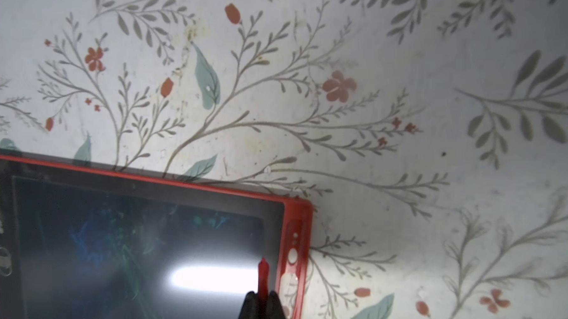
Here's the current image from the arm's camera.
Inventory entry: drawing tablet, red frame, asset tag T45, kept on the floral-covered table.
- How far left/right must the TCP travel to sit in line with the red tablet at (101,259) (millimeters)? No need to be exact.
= left: 108
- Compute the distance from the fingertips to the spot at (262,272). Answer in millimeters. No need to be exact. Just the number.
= 13
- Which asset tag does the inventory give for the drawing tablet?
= T45
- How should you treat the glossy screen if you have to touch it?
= Press lightly and avoid scratching it.
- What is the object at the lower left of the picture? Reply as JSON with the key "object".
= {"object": "drawing tablet"}
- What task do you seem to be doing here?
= You seem to be drawing on or touching the screen of a tablet with a pointed red tip.
